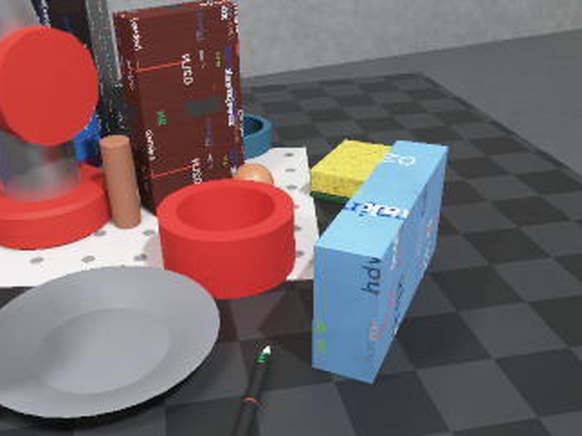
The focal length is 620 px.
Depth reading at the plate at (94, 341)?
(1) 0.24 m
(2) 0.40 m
2
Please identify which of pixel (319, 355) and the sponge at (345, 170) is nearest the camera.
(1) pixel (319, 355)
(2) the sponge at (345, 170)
1
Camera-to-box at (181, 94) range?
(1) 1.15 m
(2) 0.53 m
2
